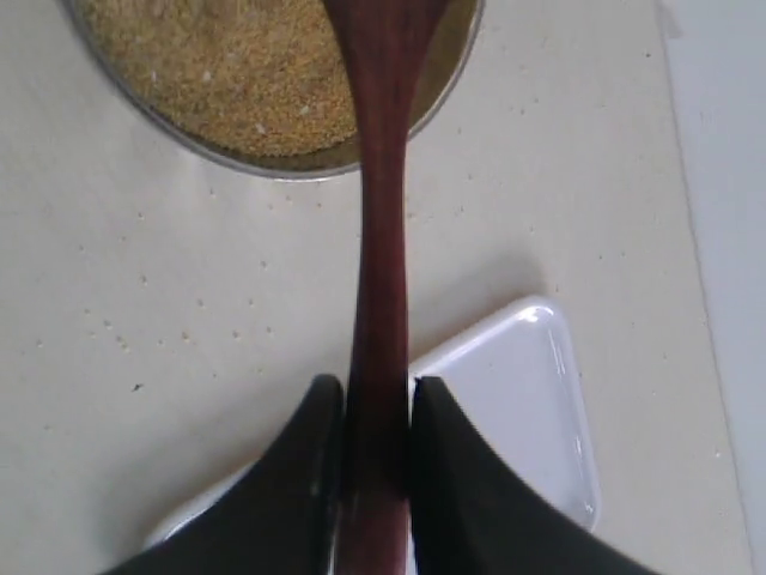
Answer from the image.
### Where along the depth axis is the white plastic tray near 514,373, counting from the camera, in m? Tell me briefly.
The white plastic tray near 514,373 has a depth from the camera of 0.355 m.

